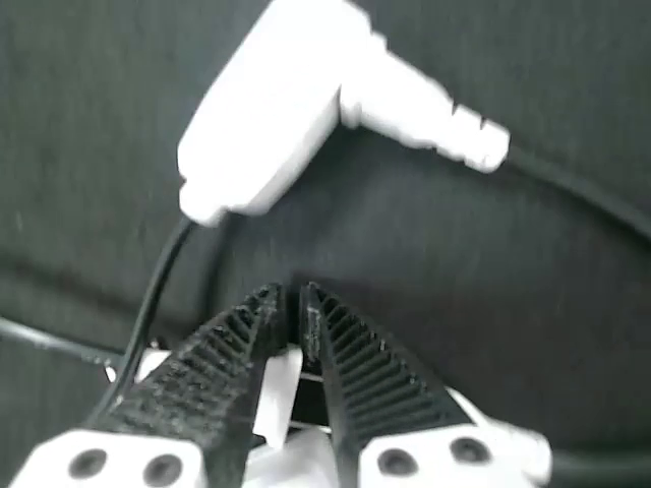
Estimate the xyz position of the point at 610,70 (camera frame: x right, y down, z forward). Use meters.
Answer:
(0.066, -0.038, 0.104)

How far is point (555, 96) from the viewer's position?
4.17 inches

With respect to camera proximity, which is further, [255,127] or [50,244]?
[50,244]

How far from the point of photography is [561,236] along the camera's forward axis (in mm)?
107

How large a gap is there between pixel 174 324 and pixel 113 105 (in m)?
0.06

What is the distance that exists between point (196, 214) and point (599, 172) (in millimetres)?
92

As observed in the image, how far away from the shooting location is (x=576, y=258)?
0.351 ft

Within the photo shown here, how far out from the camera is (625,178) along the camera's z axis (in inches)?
4.13

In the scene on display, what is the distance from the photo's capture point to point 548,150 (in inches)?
4.19

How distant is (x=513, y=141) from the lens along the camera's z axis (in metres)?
0.11

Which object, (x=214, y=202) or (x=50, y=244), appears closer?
(x=214, y=202)

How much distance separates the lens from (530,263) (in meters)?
0.11

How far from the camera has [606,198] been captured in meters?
0.10

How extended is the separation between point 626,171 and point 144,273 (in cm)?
11.8

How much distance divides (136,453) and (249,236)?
57mm

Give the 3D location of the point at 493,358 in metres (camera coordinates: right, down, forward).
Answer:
(0.041, 0.029, 0.110)

